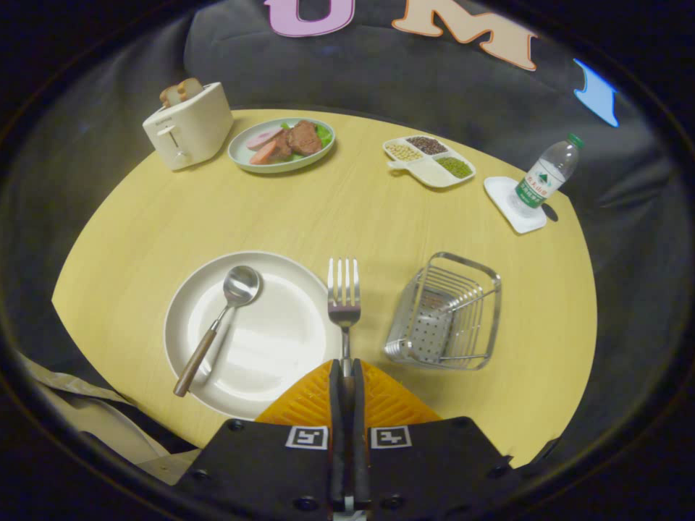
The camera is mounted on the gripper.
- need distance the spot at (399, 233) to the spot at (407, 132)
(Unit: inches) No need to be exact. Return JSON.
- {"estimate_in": 14}
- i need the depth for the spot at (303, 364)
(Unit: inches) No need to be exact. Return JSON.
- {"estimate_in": 9}
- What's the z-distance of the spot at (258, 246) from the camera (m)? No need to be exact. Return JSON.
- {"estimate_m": 0.30}
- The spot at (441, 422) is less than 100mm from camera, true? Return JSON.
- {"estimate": true}
